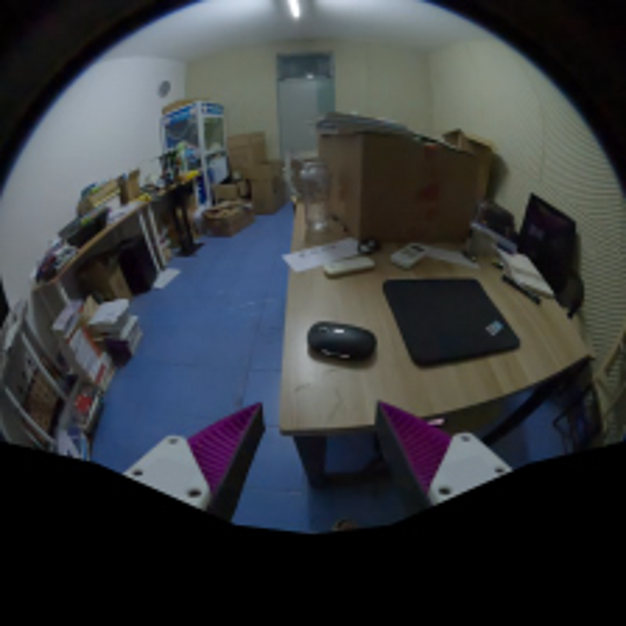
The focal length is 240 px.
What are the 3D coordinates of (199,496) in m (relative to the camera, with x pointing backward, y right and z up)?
(-0.060, -0.041, -0.066)

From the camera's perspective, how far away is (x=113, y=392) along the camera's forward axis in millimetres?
1031

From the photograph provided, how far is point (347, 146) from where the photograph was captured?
54.2cm

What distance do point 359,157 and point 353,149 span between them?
0.040 m

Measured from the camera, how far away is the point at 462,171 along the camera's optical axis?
52.0 cm

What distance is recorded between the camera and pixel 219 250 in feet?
7.686

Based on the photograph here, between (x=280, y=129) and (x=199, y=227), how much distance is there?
192.8cm

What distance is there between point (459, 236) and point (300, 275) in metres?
0.560

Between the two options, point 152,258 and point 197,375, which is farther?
point 152,258

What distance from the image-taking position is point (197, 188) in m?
2.683

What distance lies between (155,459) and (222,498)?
35 mm

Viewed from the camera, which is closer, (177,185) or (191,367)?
(191,367)

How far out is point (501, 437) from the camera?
58.0 centimetres

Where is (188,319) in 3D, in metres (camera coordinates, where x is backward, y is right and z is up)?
(-1.533, -0.860, -0.053)

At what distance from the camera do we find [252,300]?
167.5cm

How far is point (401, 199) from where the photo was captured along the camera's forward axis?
0.574m

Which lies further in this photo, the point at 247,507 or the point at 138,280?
the point at 138,280
